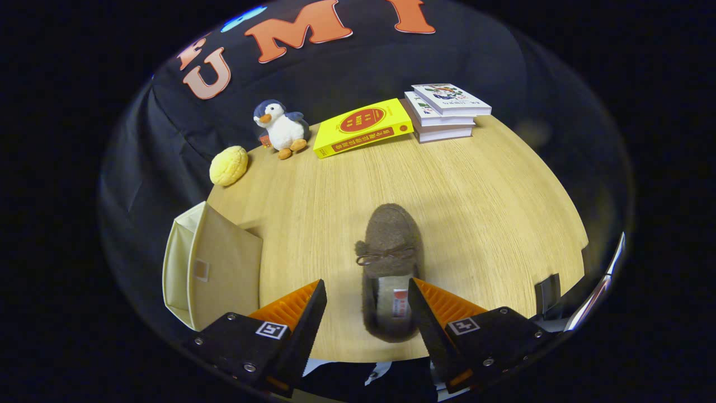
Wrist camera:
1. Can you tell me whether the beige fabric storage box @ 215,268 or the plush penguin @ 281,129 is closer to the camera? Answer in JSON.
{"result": "beige fabric storage box"}
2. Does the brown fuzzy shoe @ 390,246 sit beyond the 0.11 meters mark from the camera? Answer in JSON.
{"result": true}
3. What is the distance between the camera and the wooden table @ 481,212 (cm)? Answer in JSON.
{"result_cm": 28.1}
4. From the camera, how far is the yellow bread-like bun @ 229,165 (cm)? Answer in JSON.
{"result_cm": 48.8}
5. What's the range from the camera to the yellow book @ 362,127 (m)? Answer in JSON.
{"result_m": 0.425}
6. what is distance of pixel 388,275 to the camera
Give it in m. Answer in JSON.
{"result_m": 0.198}
